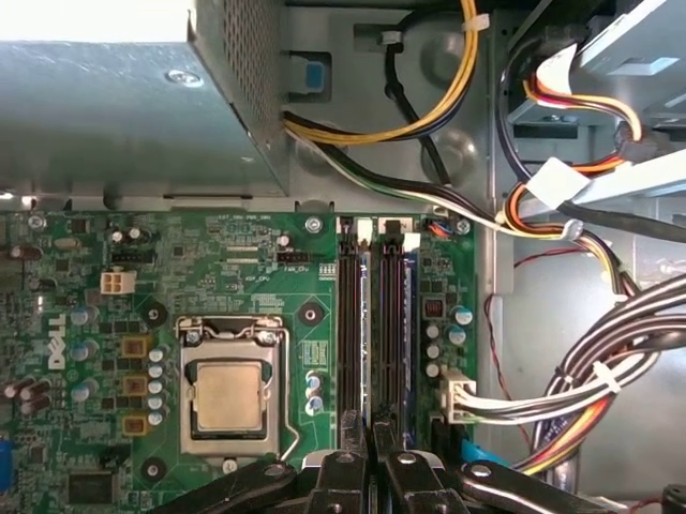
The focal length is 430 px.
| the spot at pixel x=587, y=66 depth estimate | 15 cm |
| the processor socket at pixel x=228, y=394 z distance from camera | 20 cm |
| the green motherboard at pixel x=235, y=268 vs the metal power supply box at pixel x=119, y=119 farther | the green motherboard |
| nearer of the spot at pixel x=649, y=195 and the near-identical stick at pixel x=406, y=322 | the spot at pixel x=649, y=195 |
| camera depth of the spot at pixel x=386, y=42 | 21 cm |
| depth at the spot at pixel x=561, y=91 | 15 cm |
